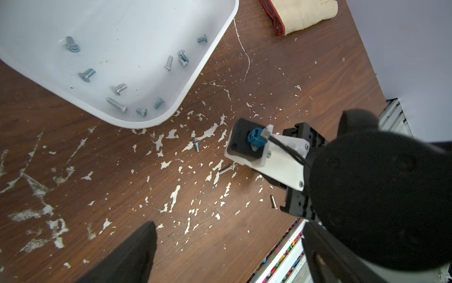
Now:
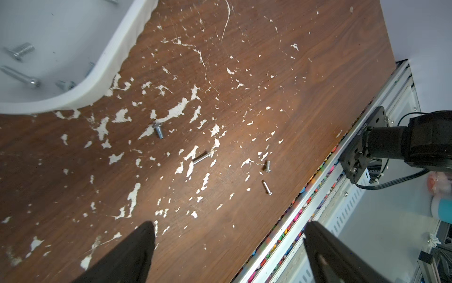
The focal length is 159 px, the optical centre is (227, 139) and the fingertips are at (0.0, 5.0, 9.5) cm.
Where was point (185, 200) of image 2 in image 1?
[211, 203]
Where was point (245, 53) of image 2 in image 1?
[260, 92]
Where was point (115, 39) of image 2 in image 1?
[186, 86]
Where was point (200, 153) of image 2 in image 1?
[225, 165]
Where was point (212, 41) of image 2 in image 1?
[236, 83]
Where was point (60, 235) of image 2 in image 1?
[122, 220]
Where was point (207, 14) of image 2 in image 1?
[234, 65]
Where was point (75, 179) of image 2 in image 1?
[137, 178]
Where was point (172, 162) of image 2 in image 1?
[204, 171]
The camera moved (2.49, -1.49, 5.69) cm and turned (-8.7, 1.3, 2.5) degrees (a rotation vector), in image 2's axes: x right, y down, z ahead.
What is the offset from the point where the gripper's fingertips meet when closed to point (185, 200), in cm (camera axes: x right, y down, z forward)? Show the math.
In image 1: (211, 203)
Lens distortion: small
With the camera's turn undone = (211, 203) rotated by (8.7, -1.3, -2.5) degrees = (210, 177)
Shift in x = 210 − 185 = 25 px
Pixels from centre = 210 − 227 = -17 px
Depth = (focal length × move right − pixels from centre × move ahead) / shift = (159 × 2.49 − (-17) × 5.69) / 25 = (395.91 − (-96.73)) / 25 = 492.64 / 25 = 19.7 cm
Right of the camera ≈ -5.3 cm
Down from the camera ≈ 7.0 cm
From the fingertips = (right, down, depth) − fingertips = (-5.3, 7.0, 19.7) − (0.0, 5.0, 9.5) = (-5.3, 2.0, 10.2) cm
Would closing now pinch that exact spot? no
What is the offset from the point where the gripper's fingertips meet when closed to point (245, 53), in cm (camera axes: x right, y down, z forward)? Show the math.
In image 1: (260, 92)
Lens distortion: small
With the camera's turn undone = (260, 92) rotated by (8.7, -1.3, -2.5) degrees = (255, 63)
Shift in x = 255 − 245 = 10 px
Pixels from centre = 255 − 227 = 28 px
Depth = (focal length × move right − pixels from centre × move ahead) / shift = (159 × 2.49 − 28 × 5.69) / 10 = (395.91 − 159.32) / 10 = 236.59 / 10 = 23.7 cm
Right of the camera ≈ 2.7 cm
Down from the camera ≈ -12.0 cm
From the fingertips = (right, down, depth) − fingertips = (2.7, -12.0, 23.7) − (0.0, 5.0, 9.5) = (2.7, -17.0, 14.2) cm
Would closing now pinch that exact spot? no
